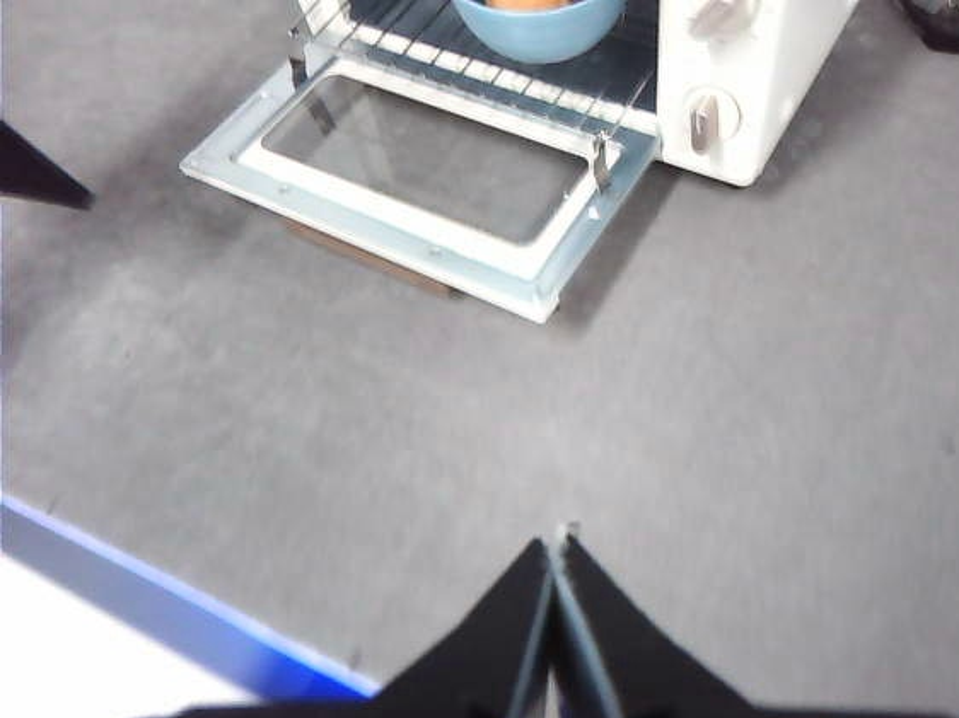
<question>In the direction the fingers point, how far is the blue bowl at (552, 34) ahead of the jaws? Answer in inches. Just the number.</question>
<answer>14.8</answer>
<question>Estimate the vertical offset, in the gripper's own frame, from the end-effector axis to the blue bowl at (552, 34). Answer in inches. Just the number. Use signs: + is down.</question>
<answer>-4.4</answer>
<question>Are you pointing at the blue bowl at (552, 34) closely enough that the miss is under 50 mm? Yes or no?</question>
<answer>no</answer>
